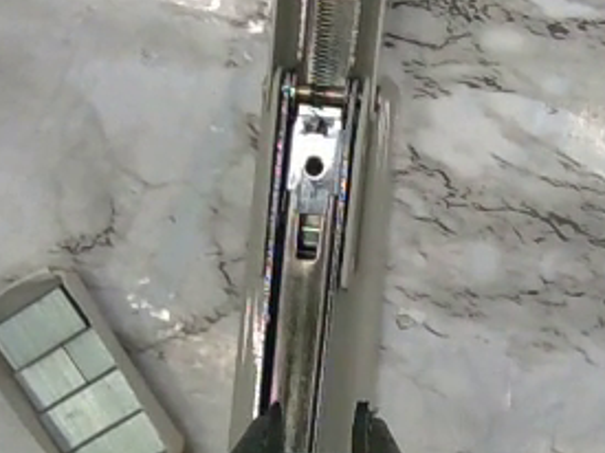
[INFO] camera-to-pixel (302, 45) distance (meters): 0.191
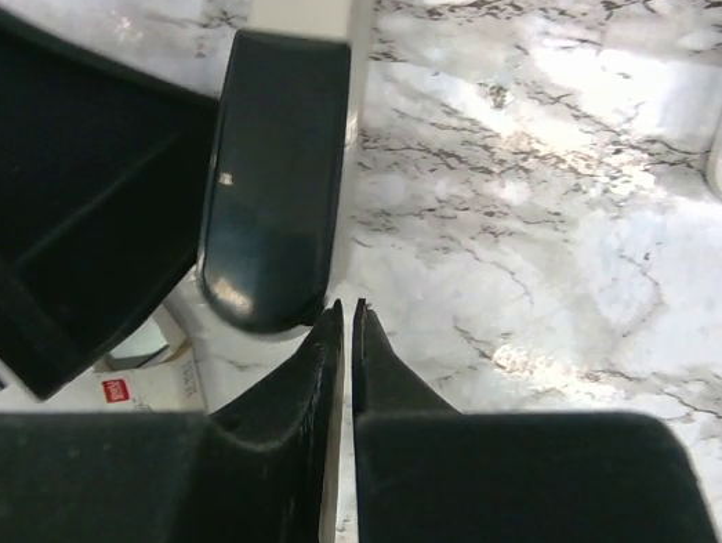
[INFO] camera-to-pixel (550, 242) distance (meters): 0.180
